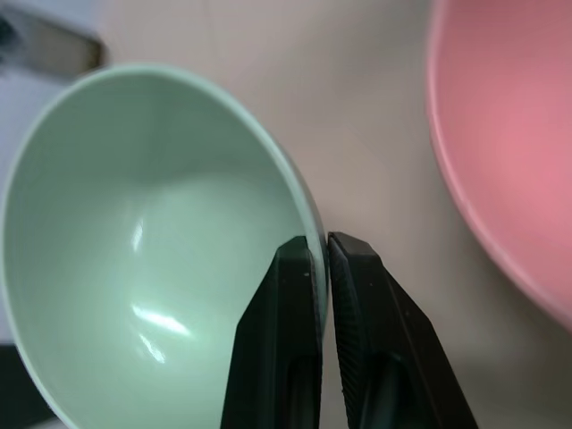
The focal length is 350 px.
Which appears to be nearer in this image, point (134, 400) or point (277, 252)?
point (277, 252)

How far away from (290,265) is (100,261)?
113mm

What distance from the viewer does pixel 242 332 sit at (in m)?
0.066

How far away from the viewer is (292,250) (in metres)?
0.079

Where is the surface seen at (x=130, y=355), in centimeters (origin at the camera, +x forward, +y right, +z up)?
(14.6, -6.5, -5.8)

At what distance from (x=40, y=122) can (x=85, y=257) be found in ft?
0.201

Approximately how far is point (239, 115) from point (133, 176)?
0.220ft

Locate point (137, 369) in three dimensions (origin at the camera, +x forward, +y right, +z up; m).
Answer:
(0.143, -0.060, -0.063)

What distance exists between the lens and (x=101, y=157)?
133 millimetres

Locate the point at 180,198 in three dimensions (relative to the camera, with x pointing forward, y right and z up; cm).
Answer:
(14.6, -4.3, 0.7)

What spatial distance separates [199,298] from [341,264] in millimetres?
90

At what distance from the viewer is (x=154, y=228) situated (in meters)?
0.152

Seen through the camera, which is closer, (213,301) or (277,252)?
(277,252)

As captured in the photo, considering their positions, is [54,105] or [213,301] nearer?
[54,105]

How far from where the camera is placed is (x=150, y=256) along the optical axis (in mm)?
155

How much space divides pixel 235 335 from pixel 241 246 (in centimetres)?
7.2

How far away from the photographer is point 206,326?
15.0cm

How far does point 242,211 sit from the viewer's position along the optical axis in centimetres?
13.4

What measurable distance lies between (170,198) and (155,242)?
2.1cm

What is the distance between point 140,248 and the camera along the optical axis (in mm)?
155

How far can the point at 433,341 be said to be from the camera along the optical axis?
0.064 meters
